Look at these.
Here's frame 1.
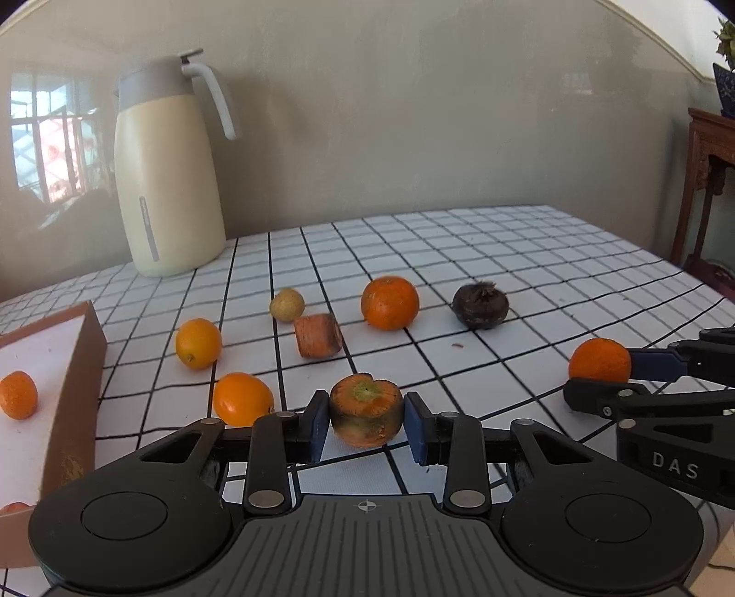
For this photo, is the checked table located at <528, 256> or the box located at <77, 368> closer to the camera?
box
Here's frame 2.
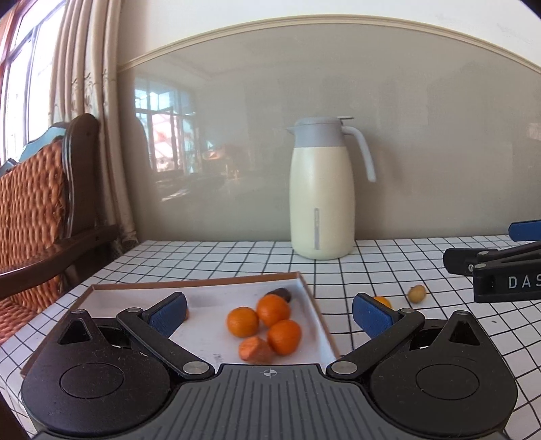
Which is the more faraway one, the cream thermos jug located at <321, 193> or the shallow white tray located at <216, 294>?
cream thermos jug
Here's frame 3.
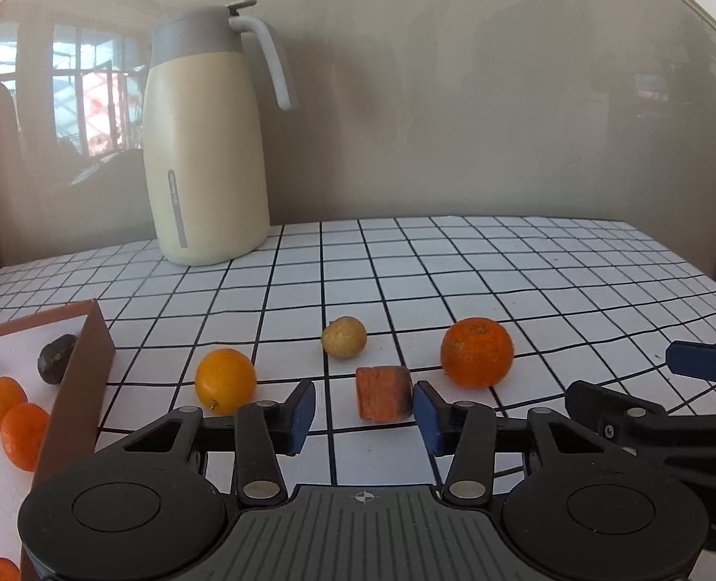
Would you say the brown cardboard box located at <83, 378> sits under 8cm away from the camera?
Nope.
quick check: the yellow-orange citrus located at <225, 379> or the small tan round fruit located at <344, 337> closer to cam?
yellow-orange citrus
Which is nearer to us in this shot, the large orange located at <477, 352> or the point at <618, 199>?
large orange located at <477, 352>
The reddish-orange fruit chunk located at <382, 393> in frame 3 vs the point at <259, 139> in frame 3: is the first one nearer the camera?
Yep.
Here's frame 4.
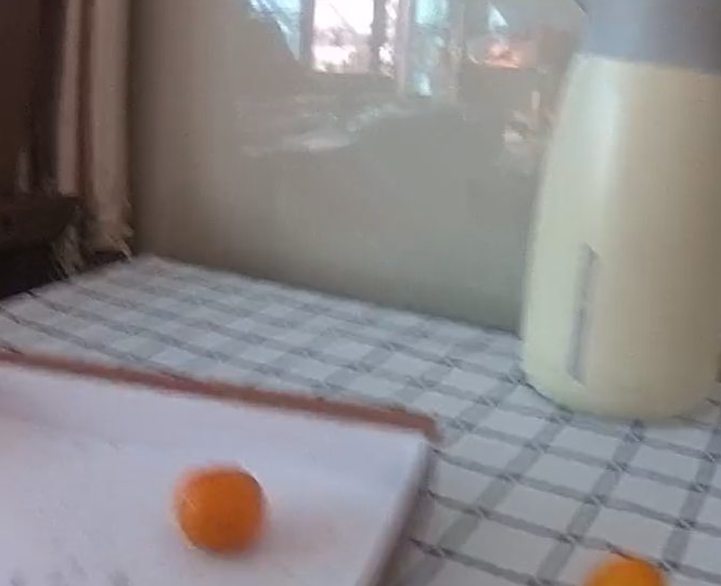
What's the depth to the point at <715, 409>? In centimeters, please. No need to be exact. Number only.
49
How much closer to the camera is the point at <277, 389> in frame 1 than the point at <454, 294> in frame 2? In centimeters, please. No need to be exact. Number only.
11
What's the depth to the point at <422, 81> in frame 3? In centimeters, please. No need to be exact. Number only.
40
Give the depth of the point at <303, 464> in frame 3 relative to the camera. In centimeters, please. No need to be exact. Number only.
15
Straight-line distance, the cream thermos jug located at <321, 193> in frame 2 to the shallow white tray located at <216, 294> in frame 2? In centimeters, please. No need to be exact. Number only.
26
